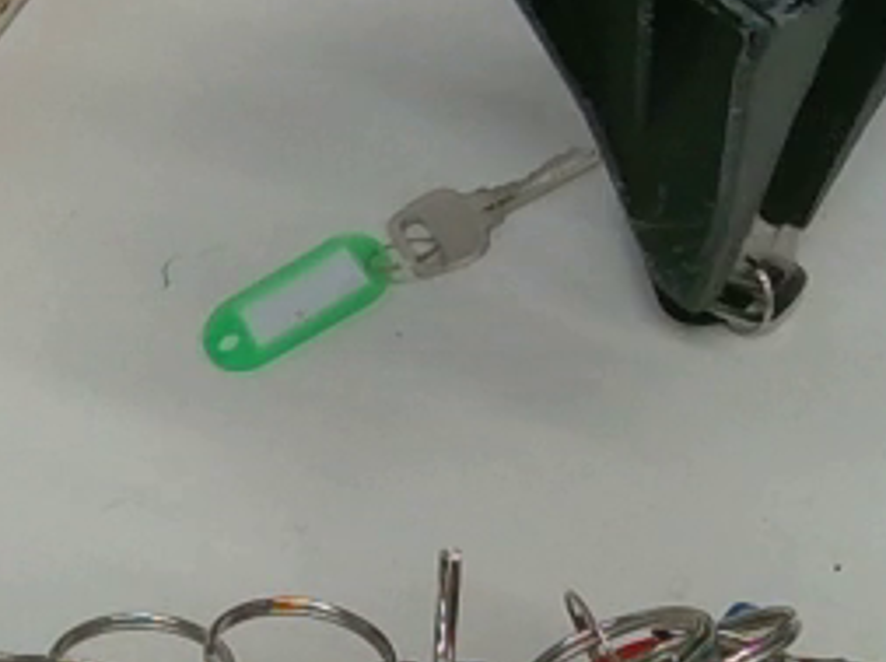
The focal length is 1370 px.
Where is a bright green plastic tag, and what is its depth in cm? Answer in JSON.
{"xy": [344, 274], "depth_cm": 32.2}
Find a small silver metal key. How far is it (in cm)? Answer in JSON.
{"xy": [446, 229], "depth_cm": 32.2}
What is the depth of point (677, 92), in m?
0.229
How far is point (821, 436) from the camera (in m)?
0.269
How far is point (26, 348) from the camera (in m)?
0.337
